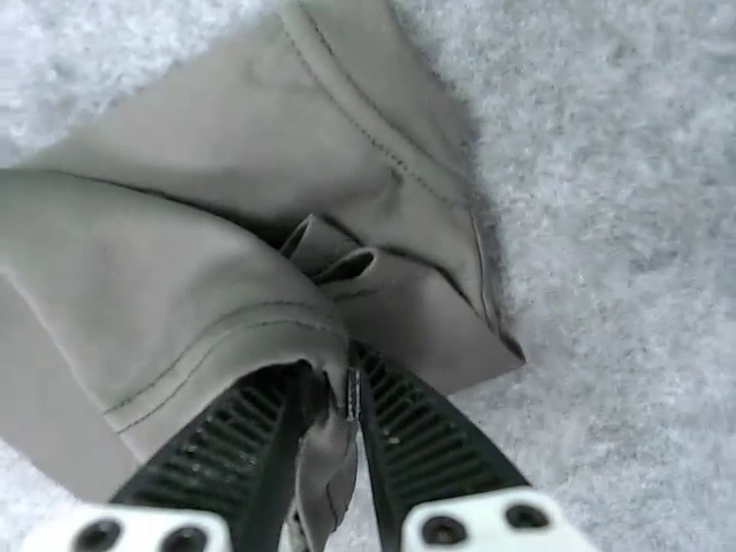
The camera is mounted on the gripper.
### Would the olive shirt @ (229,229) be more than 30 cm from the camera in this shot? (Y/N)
N.

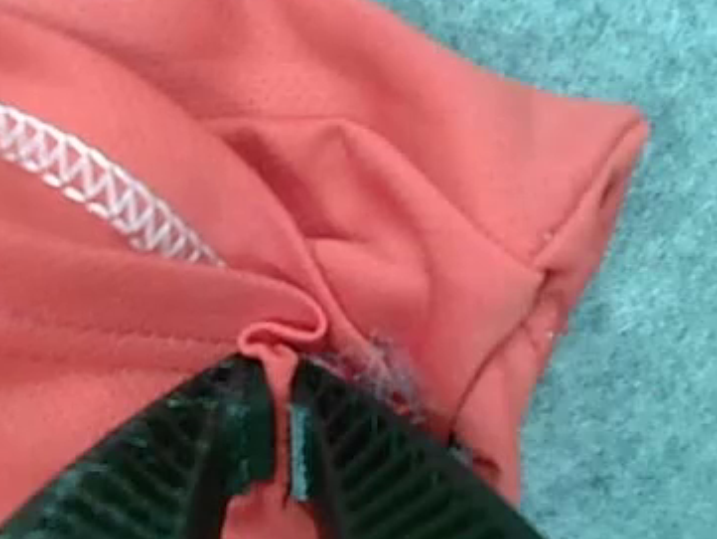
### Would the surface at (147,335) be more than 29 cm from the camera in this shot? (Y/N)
N.

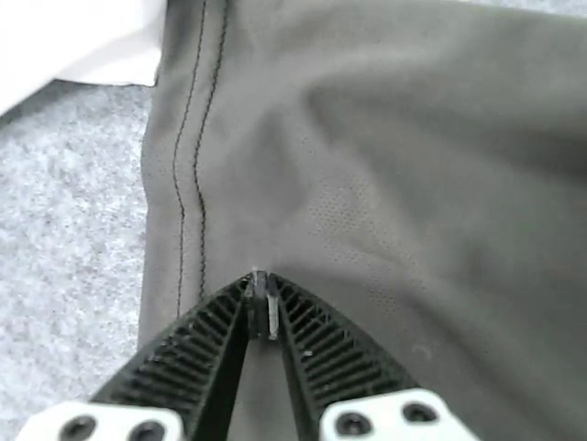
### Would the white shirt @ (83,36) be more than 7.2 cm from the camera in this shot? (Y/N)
Y.

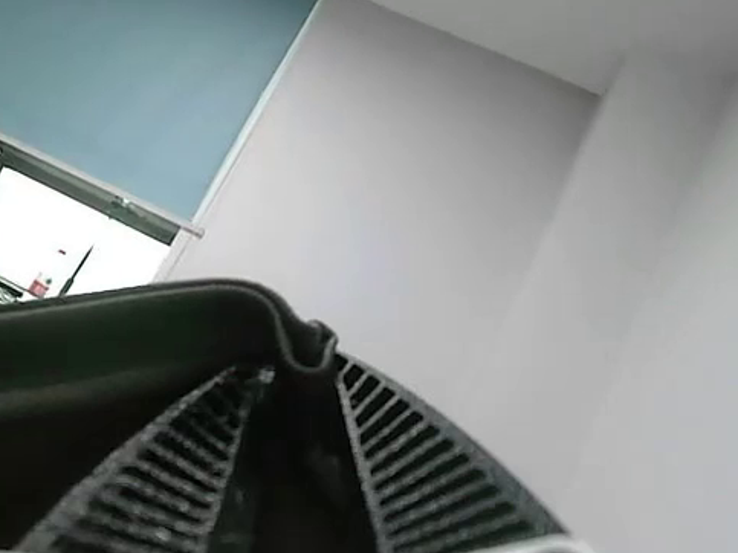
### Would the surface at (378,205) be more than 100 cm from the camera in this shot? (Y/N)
Y.

